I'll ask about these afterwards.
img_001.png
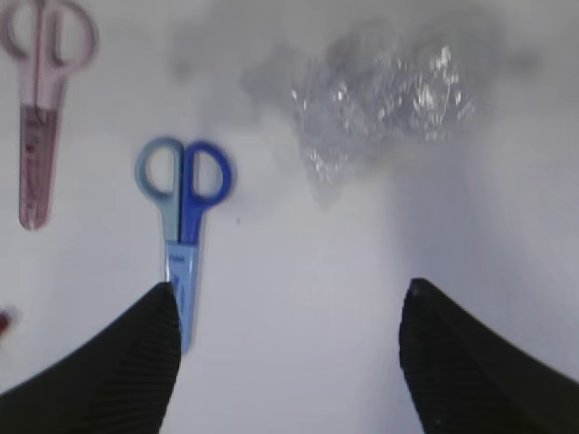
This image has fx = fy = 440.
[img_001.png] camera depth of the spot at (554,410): 6.4 cm
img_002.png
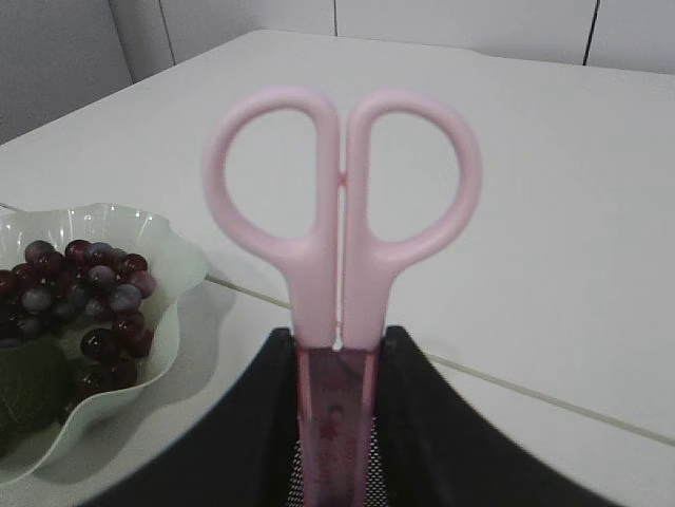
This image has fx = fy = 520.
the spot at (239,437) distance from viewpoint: 7.5 cm
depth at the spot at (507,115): 59.0 cm
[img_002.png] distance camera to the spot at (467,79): 68.9 cm
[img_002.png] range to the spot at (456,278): 37.6 cm
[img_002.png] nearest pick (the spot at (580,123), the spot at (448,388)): the spot at (448,388)
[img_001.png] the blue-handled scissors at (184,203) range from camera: 24.7 cm
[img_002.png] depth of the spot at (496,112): 60.0 cm
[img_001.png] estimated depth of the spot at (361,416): 26.3 cm
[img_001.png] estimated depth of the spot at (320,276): 25.1 cm
